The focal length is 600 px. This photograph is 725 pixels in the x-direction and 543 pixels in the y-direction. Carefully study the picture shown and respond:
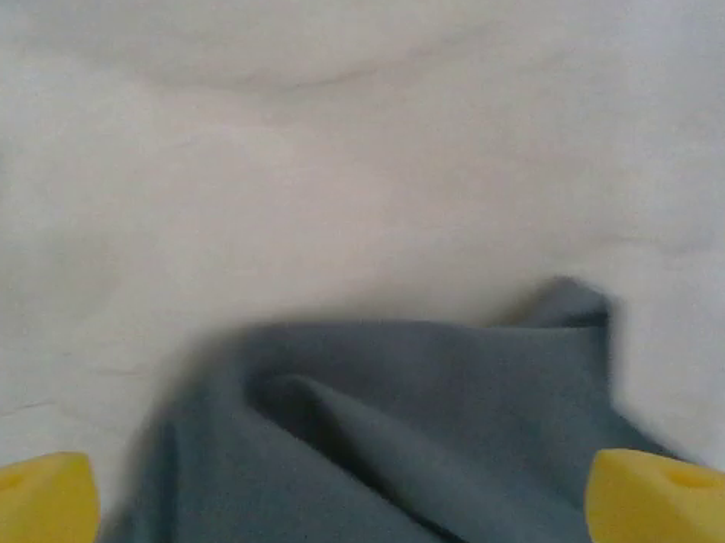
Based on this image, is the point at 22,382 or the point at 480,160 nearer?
the point at 22,382

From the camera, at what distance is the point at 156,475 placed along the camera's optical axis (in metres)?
0.217

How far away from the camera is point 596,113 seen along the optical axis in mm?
346

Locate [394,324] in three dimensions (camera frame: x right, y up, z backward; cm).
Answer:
(1.4, -2.4, -27.3)

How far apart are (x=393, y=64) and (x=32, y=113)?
14.7cm

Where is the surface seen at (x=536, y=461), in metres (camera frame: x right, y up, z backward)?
(0.085, -0.093, -0.299)

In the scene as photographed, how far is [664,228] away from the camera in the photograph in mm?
402

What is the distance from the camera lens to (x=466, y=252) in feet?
0.986

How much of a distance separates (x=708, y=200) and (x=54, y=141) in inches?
16.56

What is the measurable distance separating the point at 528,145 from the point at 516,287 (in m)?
0.075

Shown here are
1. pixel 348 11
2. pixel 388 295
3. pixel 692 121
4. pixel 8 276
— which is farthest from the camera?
pixel 692 121

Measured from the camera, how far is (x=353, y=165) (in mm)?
256

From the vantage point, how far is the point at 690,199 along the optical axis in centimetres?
41.6

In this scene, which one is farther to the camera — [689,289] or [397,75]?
[689,289]

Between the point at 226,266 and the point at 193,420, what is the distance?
5.9cm

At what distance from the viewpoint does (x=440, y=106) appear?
0.280 meters

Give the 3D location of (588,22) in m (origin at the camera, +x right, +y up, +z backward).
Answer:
(0.125, 0.139, -0.333)

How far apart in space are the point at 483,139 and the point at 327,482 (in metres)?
0.177

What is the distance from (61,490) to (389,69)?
221 mm

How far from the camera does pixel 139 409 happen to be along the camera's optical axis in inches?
8.49

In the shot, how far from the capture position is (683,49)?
390 millimetres

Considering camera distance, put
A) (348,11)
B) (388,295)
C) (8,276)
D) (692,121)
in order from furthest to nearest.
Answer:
(692,121) > (388,295) > (348,11) > (8,276)

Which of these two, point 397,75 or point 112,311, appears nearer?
point 112,311
